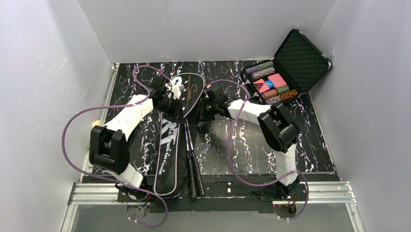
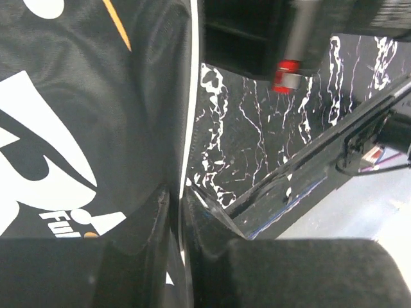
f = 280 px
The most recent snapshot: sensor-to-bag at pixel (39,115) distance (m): 0.193
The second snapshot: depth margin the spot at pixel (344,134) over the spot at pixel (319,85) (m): 0.101
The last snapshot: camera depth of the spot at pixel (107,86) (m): 0.209
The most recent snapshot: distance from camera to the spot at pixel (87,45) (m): 0.189
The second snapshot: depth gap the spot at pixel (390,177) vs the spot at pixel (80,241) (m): 0.664
